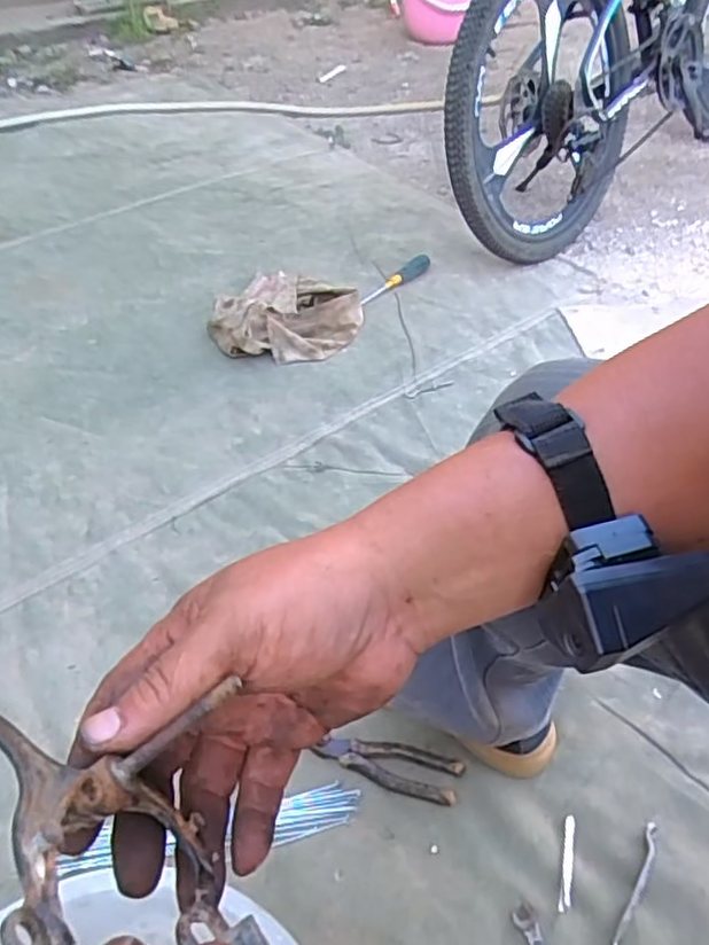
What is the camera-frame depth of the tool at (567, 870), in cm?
66.9
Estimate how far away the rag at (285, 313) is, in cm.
127.7
